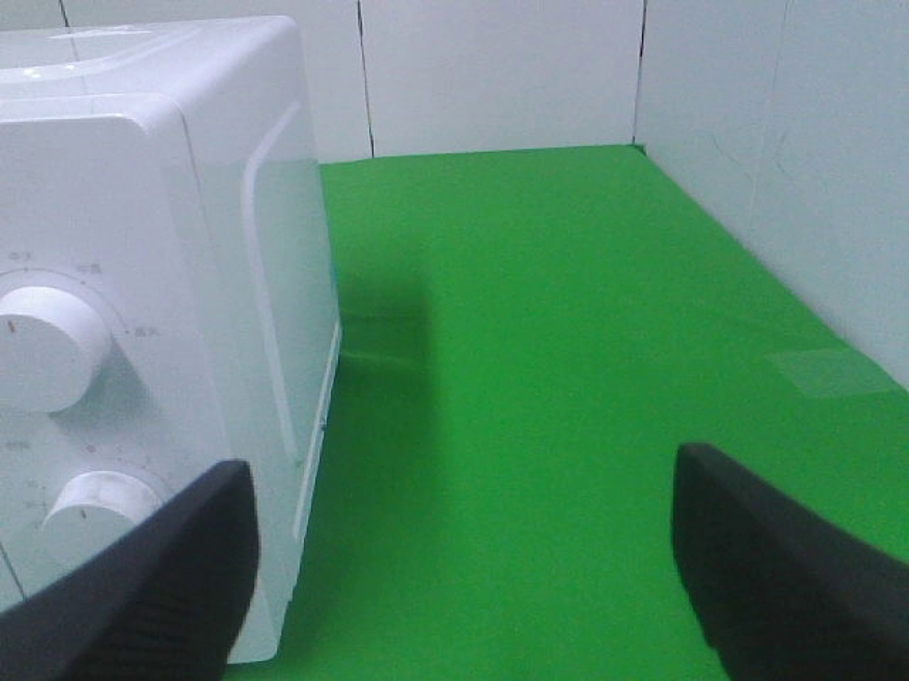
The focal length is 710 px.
If I push the white timer knob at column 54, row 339 from its left side, will it move toward the centre or away from the centre of the photo?
toward the centre
If this photo were flipped upside down, would the white timer knob appear above the round button at column 100, row 504?
no
Poking the white timer knob so it moves toward the image's vertical centre line: right or left side?
left
